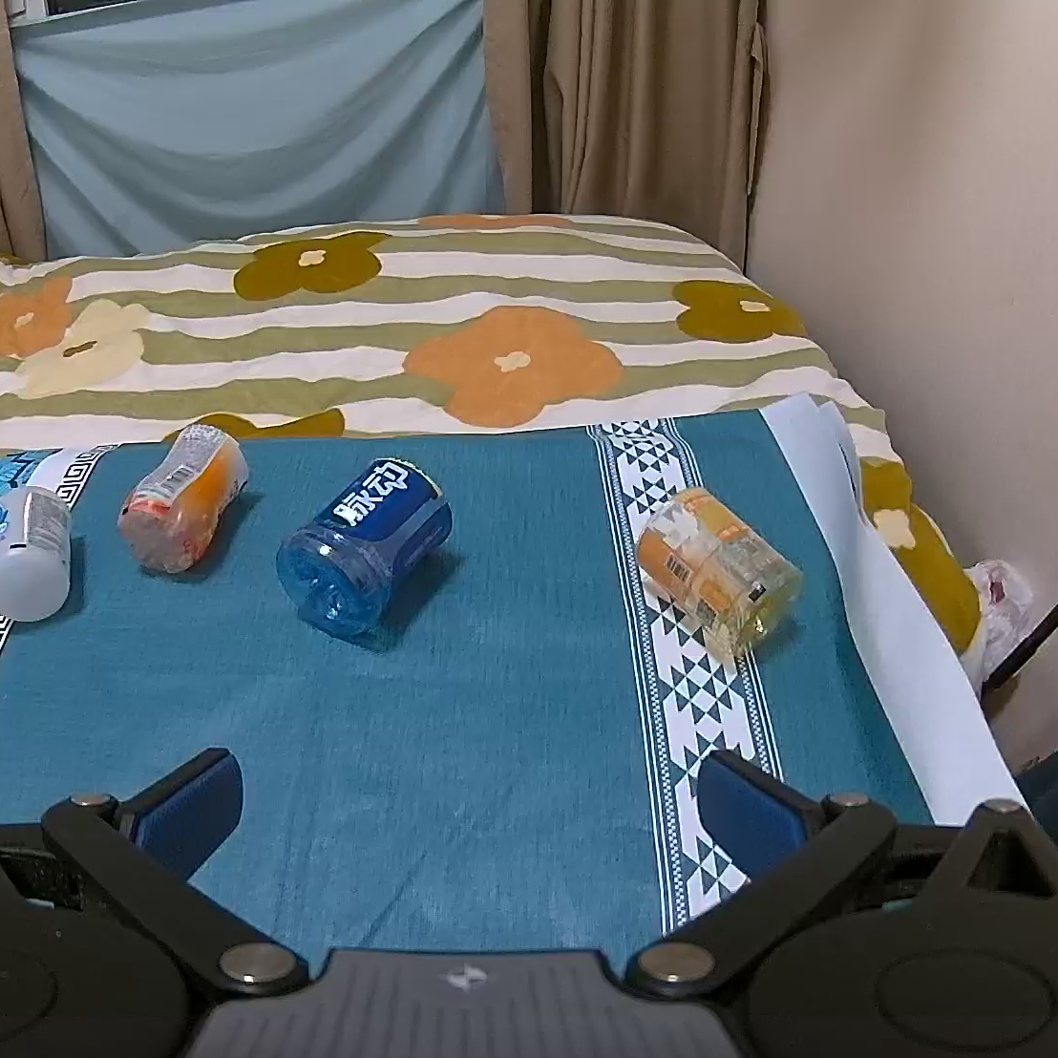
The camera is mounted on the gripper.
**In the wrist camera image, does the yellow cup @ <722, 569> need to be moved right or left to be at the teal cloth @ <454, 727>?
1: left
2: right**
1: left

**Would the blue cup @ <364, 550> have to shift to the right or to the left to be centred horizontally in the shot?
1: left
2: right**
2: right

**Going by the picture alone, is the teal cloth @ <454, 727> up or down from the blue cup @ <364, 550>? Pick one.
1: up
2: down**
2: down

**Suppose the fingers open to 75 mm. Is the blue cup @ <364, 550> narrow enough to slip between them?
1: No
2: Yes**
2: Yes

